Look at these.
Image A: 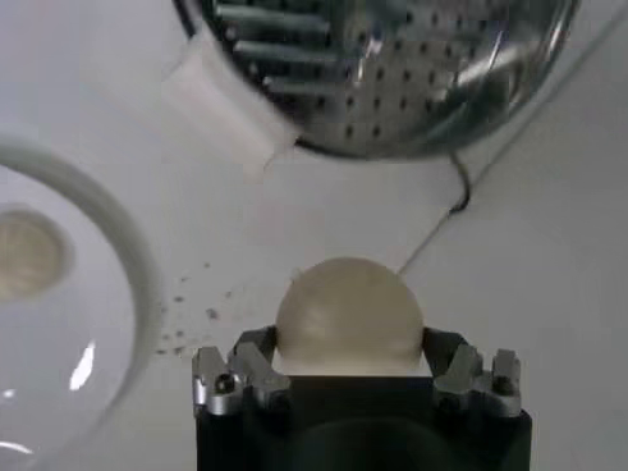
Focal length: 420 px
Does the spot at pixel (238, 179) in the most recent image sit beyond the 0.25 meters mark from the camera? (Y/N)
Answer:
Y
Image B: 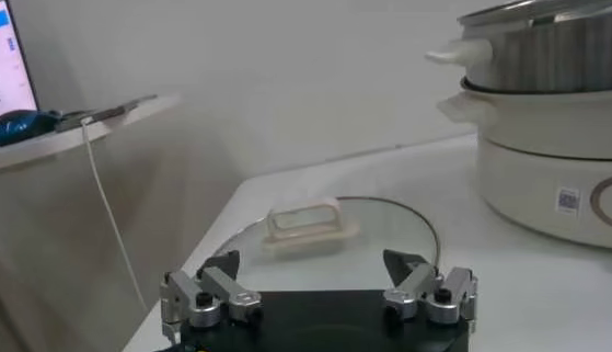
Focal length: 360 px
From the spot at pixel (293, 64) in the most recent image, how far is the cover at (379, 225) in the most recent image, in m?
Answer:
The distance is about 0.379 meters.
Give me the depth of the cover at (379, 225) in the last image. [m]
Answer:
I'd say 0.461 meters.
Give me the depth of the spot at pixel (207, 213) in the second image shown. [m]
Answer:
The depth is 0.831 meters.
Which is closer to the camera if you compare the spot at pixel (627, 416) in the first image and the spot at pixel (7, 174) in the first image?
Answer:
The spot at pixel (7, 174) in the first image, by the look of it.
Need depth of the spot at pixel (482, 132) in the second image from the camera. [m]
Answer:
0.401 meters or so.
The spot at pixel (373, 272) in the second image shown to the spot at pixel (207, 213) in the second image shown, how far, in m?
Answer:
Somewhere around 0.544 meters.
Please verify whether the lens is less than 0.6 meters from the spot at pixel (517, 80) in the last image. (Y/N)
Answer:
Y
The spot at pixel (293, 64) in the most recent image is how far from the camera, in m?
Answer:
Its depth is about 0.691 meters.
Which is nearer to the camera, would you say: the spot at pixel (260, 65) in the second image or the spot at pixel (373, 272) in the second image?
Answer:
The spot at pixel (373, 272) in the second image, it seems.
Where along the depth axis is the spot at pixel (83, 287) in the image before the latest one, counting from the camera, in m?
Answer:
It's roughly 0.433 meters from the lens.
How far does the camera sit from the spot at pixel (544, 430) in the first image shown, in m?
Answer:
Roughly 0.686 meters from the viewpoint.
